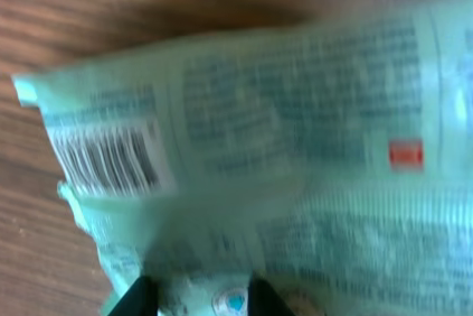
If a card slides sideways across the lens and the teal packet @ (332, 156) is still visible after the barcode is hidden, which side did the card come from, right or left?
left
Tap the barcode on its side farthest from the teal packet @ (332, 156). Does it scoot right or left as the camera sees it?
right
